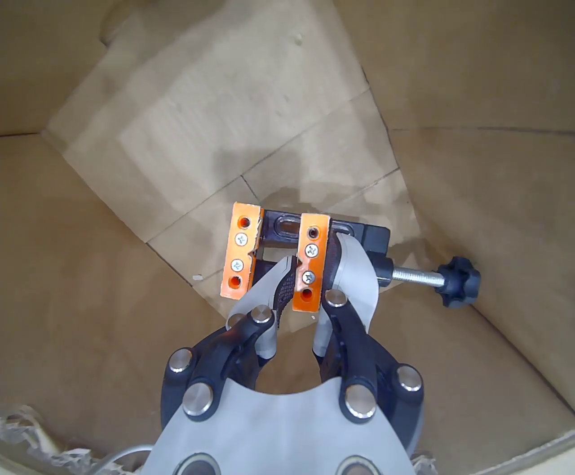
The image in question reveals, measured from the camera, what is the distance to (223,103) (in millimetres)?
152

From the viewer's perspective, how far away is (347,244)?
11.1 cm

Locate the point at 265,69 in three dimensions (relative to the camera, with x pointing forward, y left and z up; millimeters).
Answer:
(143, 13, 118)

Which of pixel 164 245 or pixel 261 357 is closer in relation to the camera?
pixel 261 357

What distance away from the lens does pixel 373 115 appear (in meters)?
0.16

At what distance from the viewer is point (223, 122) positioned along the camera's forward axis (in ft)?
0.52

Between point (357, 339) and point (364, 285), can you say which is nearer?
point (357, 339)

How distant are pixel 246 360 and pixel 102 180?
19.2 centimetres

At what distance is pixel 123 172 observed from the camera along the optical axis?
0.17 m

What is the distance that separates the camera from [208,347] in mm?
74

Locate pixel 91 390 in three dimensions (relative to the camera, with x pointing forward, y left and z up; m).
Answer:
(0.138, 0.127, -0.097)

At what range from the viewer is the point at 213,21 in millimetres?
130

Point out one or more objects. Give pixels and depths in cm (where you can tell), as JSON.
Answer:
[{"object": "box floor", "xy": [202, 113], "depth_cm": 15.5}, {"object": "black knob", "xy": [458, 281]}, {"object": "small black vise", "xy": [310, 262], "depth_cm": 13.1}]

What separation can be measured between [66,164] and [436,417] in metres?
0.33

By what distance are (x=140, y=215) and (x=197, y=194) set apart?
57 millimetres

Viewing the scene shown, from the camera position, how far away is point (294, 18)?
130mm

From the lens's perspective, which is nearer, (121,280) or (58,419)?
(58,419)

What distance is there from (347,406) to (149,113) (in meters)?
0.20
